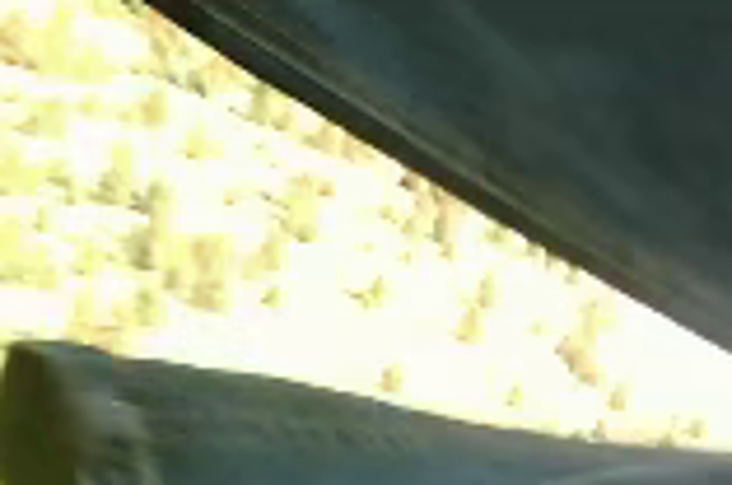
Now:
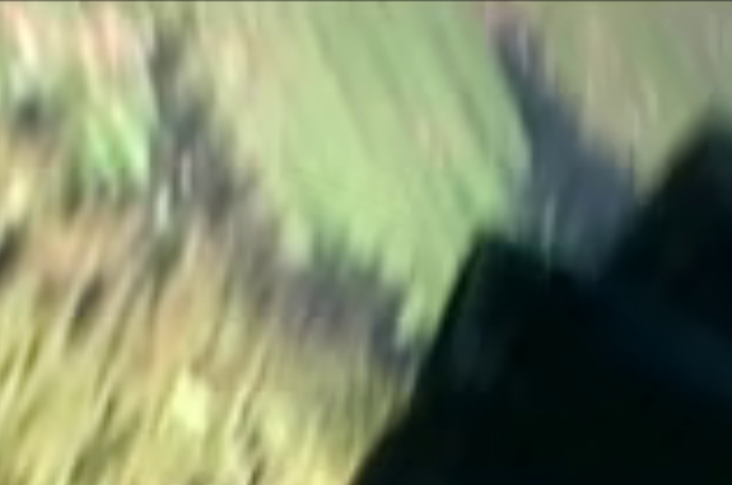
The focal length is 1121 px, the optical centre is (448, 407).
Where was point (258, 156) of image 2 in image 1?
out of view
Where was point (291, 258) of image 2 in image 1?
out of view
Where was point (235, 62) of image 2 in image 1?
out of view
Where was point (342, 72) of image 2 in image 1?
out of view
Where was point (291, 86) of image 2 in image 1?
out of view
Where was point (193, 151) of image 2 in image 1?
out of view
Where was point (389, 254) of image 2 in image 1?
out of view
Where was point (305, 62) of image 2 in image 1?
out of view
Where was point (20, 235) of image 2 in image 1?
out of view
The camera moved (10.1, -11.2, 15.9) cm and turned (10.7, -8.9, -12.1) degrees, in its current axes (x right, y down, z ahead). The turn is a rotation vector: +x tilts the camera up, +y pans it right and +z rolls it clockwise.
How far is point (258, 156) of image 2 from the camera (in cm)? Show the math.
In image 1: out of view, so can't triangulate
Depth ≈ 35.0 cm
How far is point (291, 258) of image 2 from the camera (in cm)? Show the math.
In image 1: out of view, so can't triangulate
Depth ≈ 34.8 cm
